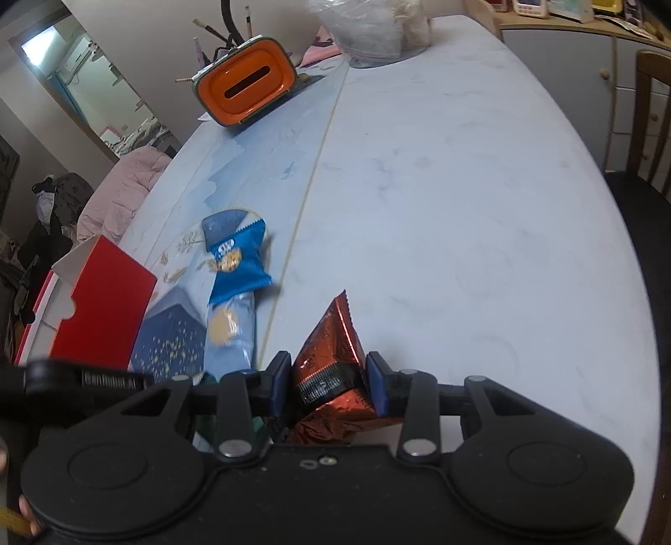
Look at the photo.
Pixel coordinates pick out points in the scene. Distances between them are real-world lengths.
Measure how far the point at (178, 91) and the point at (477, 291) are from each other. Estimated: 129.9 centimeters.
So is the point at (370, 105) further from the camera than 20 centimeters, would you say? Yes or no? Yes.
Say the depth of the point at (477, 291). About 19.9 centimeters.
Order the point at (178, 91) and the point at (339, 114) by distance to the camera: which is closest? The nearer one is the point at (339, 114).
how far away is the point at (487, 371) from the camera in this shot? Looks like 17.0 centimeters.
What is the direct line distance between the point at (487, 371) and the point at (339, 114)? It's about 40.0 centimeters.
